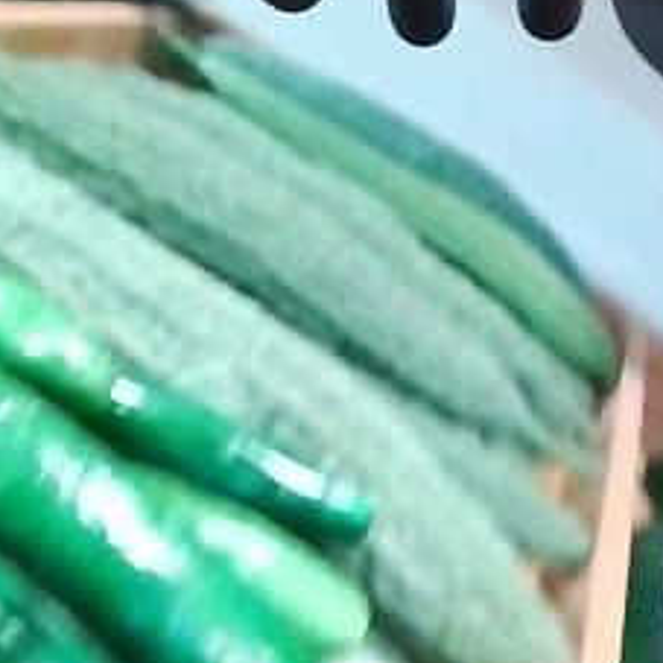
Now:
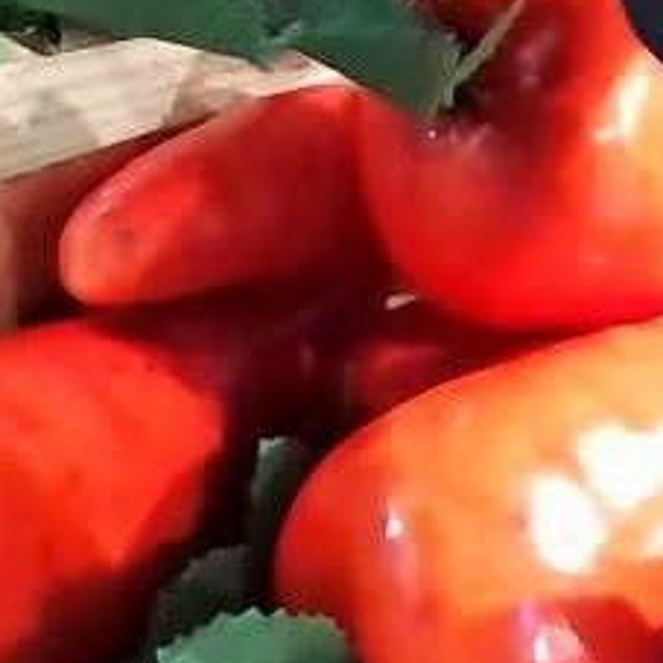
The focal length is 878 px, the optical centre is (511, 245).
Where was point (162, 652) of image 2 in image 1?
out of view
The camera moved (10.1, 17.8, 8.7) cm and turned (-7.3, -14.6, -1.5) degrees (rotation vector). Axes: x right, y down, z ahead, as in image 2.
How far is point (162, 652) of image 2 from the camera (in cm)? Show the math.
Match in image 1: out of view, so can't triangulate
Depth ≈ 10.9 cm
